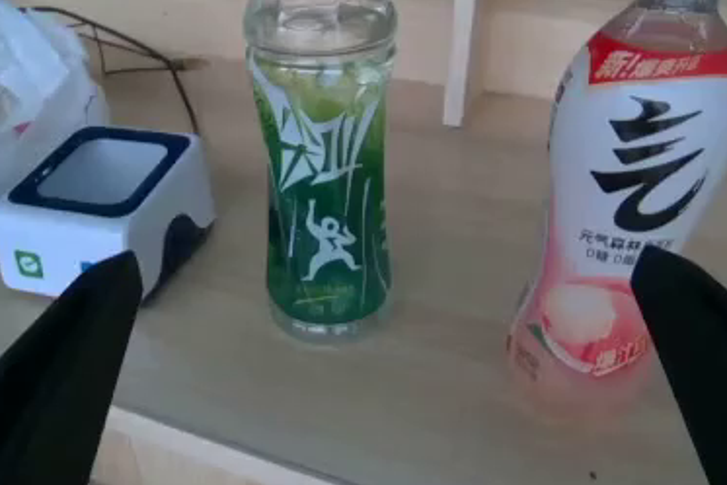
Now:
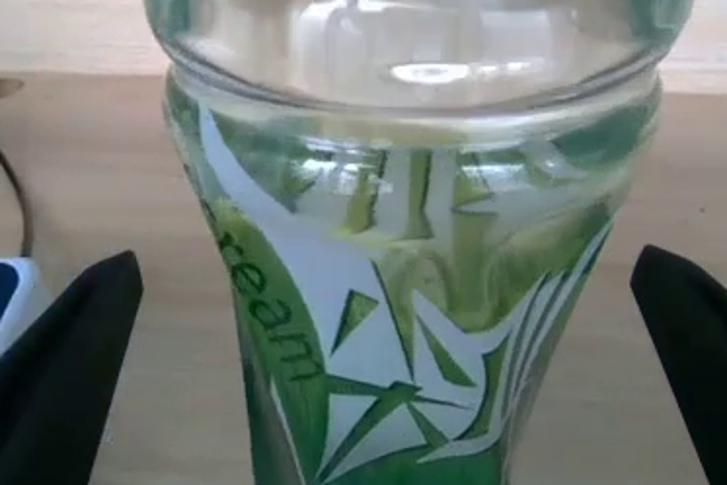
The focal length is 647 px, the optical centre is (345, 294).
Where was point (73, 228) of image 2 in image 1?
[222, 147]
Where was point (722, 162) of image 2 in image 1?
hidden
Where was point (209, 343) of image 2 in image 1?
hidden
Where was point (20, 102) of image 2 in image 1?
[204, 74]
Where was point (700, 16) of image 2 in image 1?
hidden
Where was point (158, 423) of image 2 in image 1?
[245, 239]
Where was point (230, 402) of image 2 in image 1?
hidden
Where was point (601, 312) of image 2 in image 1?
[517, 225]
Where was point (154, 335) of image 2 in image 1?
[254, 203]
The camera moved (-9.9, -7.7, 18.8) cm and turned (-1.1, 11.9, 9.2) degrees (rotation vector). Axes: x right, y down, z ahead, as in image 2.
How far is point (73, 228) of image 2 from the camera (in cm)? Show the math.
Same point in image 1: (222, 147)
Lens distortion: small
Corrected for the turn = (222, 147) rotated by (1.1, -11.9, -9.2) degrees = (49, 158)
Parallax in y = 158 - 228 = -70 px
Pixels from centre = 158 - 294 = -136 px
Depth = (focal length * move down - pixels from centre * move ahead) / parallax = (647 * (-7.7) - (-136) * 18.8) / (-70) = (-4981.9 - (-2556.8)) / (-70) = -2425.1 / (-70) = 34.6 cm
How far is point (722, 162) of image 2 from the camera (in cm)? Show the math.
Same point in image 1: hidden, so can't triangulate
Depth: about 38.7 cm
